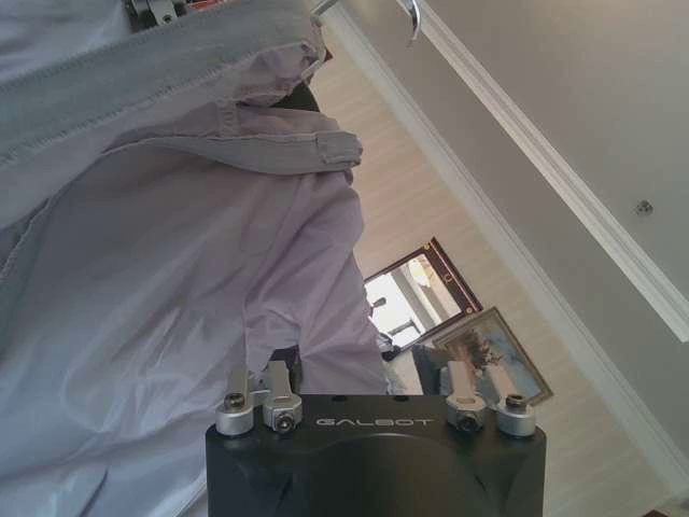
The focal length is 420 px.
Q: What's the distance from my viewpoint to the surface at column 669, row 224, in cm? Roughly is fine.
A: 234 centimeters
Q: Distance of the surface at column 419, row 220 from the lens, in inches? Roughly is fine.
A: 155 inches
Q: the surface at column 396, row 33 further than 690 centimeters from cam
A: No
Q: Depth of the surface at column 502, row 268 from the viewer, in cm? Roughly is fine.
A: 369 centimeters
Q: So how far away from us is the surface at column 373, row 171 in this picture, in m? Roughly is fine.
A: 4.15 meters
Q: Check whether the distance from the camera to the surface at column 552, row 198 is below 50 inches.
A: No
